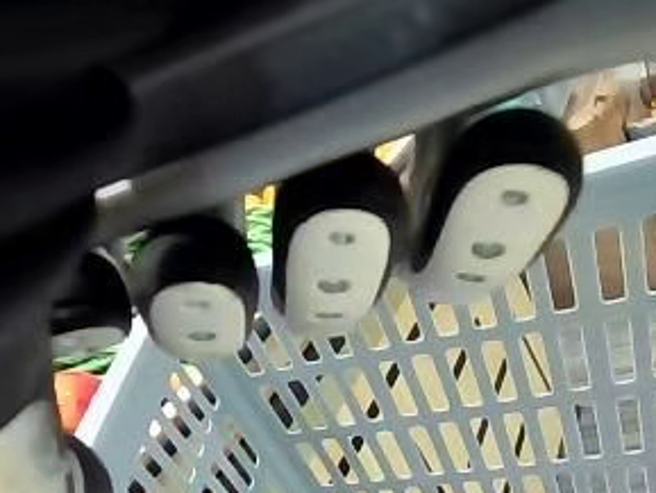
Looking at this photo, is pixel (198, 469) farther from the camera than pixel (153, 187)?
yes
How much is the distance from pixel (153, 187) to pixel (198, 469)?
about 24.0 centimeters
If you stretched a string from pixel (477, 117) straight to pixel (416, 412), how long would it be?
about 27.0 centimeters
